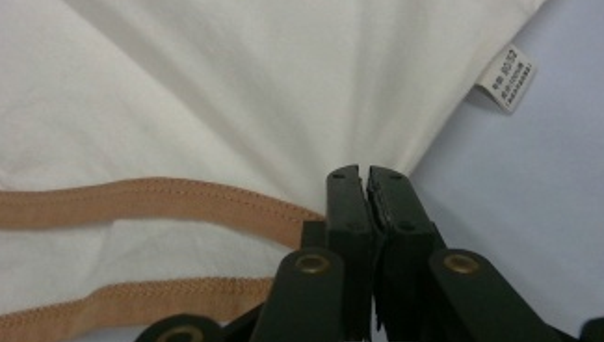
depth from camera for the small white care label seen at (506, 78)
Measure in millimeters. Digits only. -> 132
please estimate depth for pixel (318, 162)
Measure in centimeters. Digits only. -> 12.3
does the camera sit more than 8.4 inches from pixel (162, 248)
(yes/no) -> No.
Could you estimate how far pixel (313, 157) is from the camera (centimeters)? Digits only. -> 12.4
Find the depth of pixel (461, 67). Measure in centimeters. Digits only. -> 12.6
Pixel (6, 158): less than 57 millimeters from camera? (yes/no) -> No.
